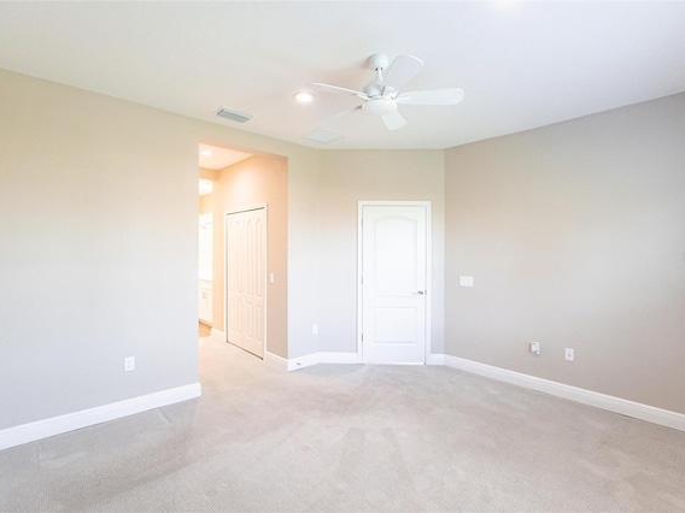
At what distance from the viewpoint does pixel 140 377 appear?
10.7 feet

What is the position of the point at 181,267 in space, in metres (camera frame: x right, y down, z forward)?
(-1.54, 0.11, 3.52)

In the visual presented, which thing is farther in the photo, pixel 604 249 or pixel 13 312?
pixel 604 249

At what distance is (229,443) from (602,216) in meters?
3.71

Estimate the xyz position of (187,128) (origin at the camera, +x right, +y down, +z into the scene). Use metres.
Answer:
(-1.49, -1.23, 3.54)

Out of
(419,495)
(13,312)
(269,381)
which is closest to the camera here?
(419,495)

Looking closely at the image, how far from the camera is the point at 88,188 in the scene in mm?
2993

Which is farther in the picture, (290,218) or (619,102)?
(290,218)

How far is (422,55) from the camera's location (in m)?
2.42

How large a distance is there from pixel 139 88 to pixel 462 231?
3592mm

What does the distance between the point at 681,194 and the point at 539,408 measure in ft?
7.00

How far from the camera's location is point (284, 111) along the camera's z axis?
11.2 ft

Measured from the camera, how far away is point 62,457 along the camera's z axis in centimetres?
253

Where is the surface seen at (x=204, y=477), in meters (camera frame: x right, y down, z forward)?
(-0.86, 1.37, 2.29)

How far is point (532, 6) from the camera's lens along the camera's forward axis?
6.45ft

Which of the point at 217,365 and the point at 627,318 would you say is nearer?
the point at 627,318

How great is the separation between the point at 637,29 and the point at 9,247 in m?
4.33

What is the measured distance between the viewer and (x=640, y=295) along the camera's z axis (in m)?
3.20

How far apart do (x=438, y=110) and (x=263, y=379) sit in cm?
326

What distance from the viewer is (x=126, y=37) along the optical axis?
225cm

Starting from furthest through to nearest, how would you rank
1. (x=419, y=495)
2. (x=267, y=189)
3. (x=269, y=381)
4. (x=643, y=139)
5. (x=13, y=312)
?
(x=267, y=189) > (x=269, y=381) > (x=643, y=139) > (x=13, y=312) > (x=419, y=495)

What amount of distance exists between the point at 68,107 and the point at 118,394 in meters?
2.37

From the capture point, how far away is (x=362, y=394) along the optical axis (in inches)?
144
